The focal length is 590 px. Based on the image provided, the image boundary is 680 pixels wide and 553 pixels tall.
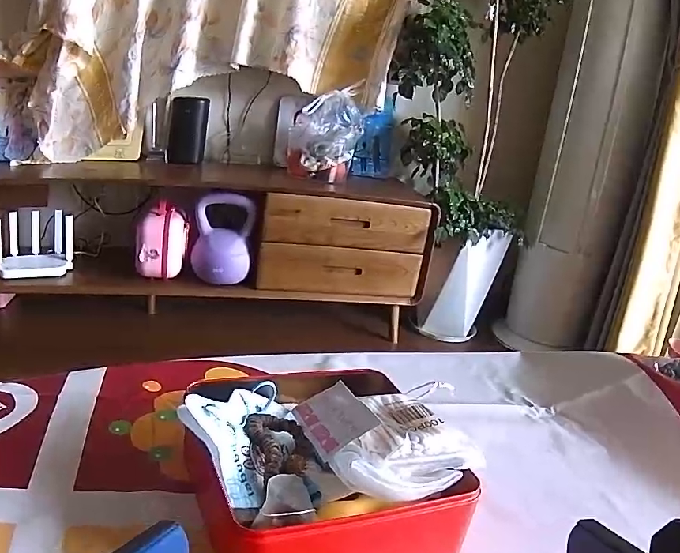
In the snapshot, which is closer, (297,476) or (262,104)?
(297,476)

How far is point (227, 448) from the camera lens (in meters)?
0.381

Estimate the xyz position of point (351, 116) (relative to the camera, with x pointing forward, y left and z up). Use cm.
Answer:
(174.7, -3.1, 48.6)

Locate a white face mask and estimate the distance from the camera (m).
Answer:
(220, 428), 0.388 m

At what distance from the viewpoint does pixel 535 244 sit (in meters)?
1.932

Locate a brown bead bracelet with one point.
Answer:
(272, 442)

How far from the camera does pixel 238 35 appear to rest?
1.656m

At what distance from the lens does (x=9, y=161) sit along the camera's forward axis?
1.656 m

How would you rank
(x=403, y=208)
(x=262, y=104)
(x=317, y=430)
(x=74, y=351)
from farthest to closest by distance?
(x=262, y=104), (x=403, y=208), (x=74, y=351), (x=317, y=430)

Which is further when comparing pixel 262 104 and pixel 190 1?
pixel 262 104

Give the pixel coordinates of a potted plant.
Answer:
(472, 284)

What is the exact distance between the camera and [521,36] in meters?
1.761

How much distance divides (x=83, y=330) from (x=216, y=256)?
0.472m

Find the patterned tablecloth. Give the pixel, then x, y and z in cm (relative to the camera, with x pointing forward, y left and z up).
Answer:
[542,490], at (48.8, -18.4, -19.0)

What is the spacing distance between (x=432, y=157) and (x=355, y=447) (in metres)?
1.586

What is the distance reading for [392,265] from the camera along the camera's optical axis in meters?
1.800

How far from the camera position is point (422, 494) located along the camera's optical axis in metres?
0.358

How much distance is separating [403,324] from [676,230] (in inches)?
38.04

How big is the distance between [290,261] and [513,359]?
42.16 inches

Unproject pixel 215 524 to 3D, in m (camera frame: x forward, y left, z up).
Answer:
(0.365, 0.086, -0.163)

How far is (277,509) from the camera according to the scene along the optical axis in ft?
1.207
